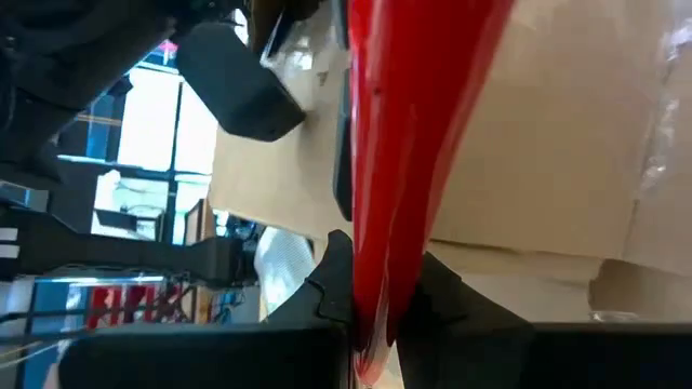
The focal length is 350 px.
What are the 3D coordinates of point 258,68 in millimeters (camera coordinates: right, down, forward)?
(-32, -50, 138)

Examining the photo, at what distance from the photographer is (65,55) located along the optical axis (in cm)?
14.5

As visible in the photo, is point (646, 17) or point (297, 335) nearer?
point (297, 335)

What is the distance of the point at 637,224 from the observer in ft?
0.574

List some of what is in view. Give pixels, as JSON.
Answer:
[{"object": "red handle", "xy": [416, 129]}]

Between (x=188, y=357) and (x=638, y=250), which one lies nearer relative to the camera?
(x=188, y=357)

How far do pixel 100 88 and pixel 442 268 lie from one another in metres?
0.175

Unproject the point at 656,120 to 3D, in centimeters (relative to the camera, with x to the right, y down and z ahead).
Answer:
(15.5, -3.6, 17.0)

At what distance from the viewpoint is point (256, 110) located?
149 millimetres

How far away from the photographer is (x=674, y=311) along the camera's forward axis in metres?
0.159

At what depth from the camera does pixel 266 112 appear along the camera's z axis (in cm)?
15.9

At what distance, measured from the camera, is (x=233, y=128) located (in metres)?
0.146

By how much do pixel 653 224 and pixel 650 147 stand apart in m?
0.038

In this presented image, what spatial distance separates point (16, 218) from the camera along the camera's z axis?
1.258ft

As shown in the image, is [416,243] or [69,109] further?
[69,109]

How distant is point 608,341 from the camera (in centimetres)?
3.4

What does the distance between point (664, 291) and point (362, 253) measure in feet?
0.593

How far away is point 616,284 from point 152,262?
522mm
